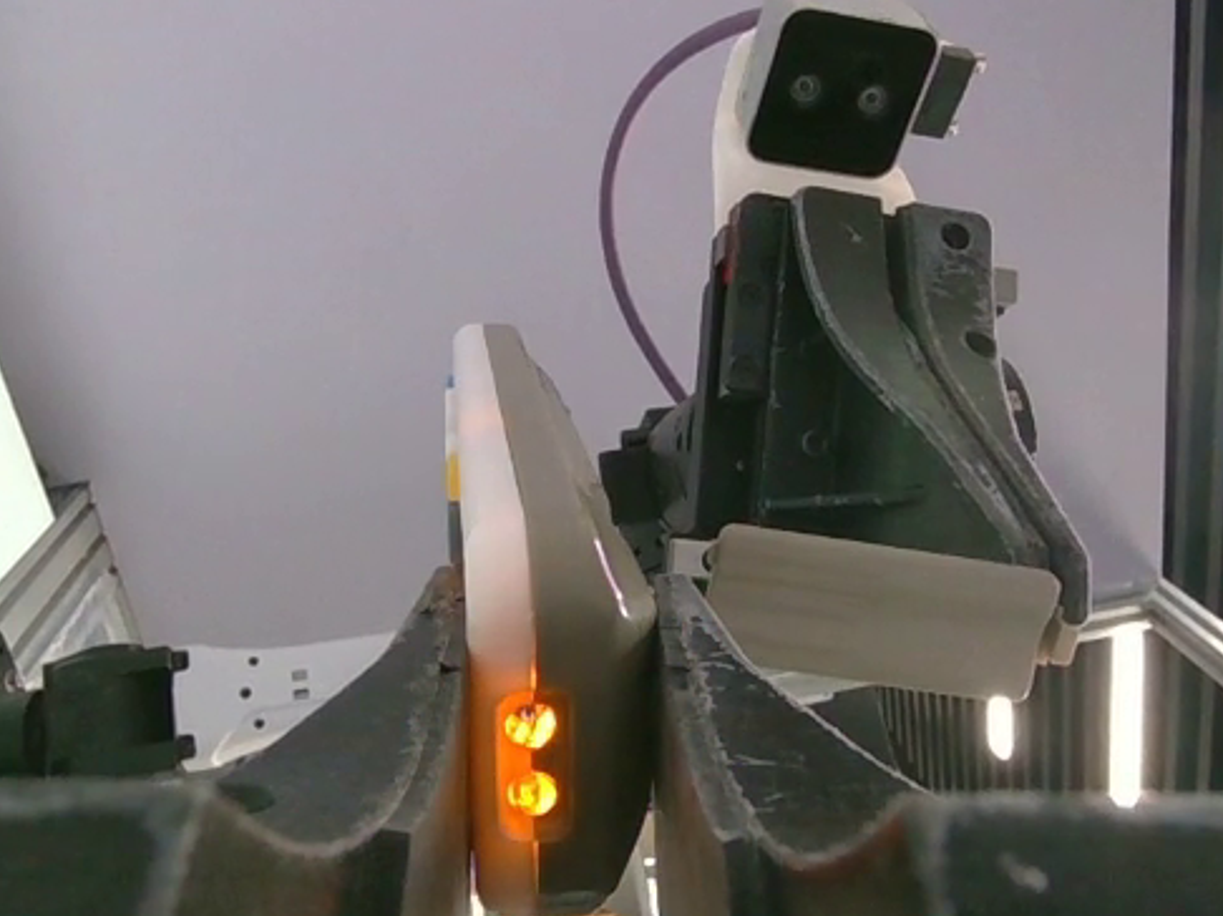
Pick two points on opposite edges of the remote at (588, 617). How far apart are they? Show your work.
True span ≈ 2.0 cm
Edges: (466, 624), (655, 614)
Apparent span = √((655 − 466)² + (624 − 614)²) = 189 px
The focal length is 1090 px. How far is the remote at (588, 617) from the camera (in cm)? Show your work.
Depth = focal length × true span ÷ apparent span = 1090 × 2.0 ÷ 189 = 11.5 cm
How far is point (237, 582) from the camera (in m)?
0.92
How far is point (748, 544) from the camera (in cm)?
17.1
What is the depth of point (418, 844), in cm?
7.5
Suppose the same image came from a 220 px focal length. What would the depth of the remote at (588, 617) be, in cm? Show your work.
Depth = focal length × true span ÷ apparent span = 220 × 2.0 ÷ 189 = 2.3 cm
